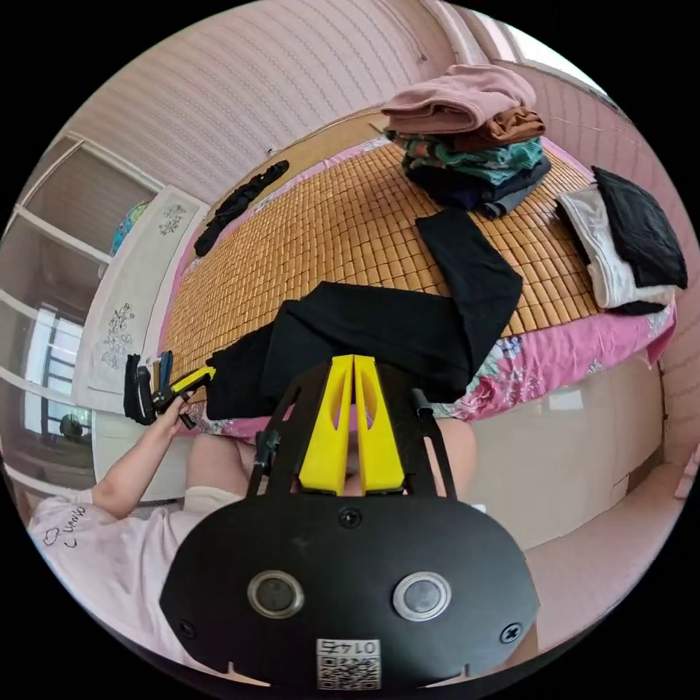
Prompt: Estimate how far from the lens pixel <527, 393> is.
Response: About 11.7in.

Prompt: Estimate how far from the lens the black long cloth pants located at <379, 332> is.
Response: About 15.8in.

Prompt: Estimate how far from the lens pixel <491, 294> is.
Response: About 12.8in.

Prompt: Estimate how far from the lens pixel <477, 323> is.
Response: About 12.7in.

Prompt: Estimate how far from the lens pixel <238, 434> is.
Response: About 22.6in.

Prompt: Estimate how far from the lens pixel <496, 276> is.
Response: About 12.9in.

